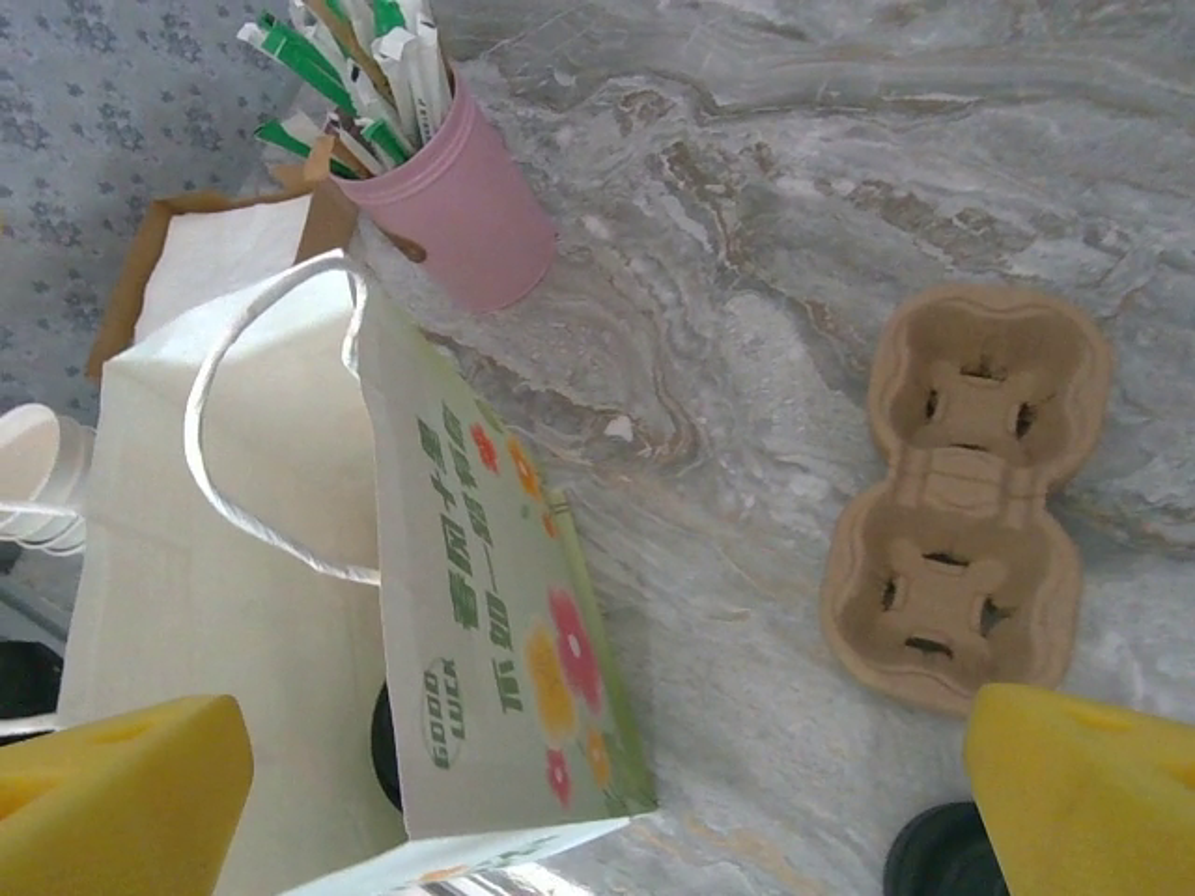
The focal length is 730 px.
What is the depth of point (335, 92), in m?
0.463
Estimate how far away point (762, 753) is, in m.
0.400
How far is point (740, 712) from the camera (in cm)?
41.1
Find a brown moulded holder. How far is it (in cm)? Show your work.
Position in the image: (953, 587)
Opposite edges: (934, 709), (994, 287)
Apparent size = sqrt((994 - 934)**2 + (709 - 287)**2) = 426 px
Physical size ~ 21.5 cm
Depth = focal length * physical size / apparent size = 730 * 21.5 / 426 = 36.8 cm
